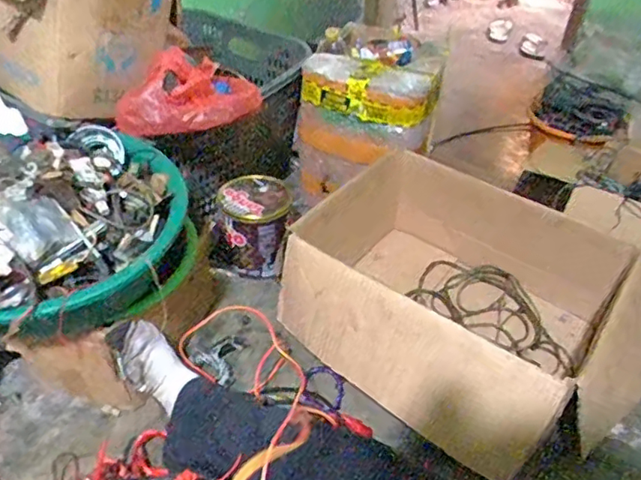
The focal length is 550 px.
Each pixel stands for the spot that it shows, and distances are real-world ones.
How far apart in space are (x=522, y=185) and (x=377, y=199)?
29.5 cm

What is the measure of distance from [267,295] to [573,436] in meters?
0.56

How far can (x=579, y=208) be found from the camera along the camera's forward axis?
3.235 feet

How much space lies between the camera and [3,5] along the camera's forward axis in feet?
2.90

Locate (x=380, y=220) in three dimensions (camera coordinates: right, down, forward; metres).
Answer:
(0.129, -0.042, 1.164)

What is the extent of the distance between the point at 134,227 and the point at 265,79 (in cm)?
71.0

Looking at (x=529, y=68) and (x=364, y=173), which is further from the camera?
(x=529, y=68)

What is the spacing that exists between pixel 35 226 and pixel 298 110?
0.66 meters

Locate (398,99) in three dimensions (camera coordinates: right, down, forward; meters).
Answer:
(0.154, -0.275, 1.074)

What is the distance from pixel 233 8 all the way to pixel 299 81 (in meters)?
0.27

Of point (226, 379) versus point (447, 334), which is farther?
point (226, 379)

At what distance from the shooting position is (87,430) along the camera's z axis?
867 millimetres

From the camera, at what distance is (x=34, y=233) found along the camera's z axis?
0.64 metres

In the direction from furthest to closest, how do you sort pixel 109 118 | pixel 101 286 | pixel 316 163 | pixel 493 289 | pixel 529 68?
pixel 529 68 > pixel 316 163 > pixel 493 289 > pixel 109 118 > pixel 101 286

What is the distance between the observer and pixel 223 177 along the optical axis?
1.09 m

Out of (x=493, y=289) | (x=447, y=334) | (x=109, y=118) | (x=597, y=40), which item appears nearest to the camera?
(x=447, y=334)

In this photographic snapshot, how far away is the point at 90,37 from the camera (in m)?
0.88

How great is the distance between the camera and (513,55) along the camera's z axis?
88.66 inches

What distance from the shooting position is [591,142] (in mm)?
1209

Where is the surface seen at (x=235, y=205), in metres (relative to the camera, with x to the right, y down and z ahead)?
(-0.162, -0.065, 1.063)

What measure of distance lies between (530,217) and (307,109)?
0.50m

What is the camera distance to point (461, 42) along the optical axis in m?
2.55
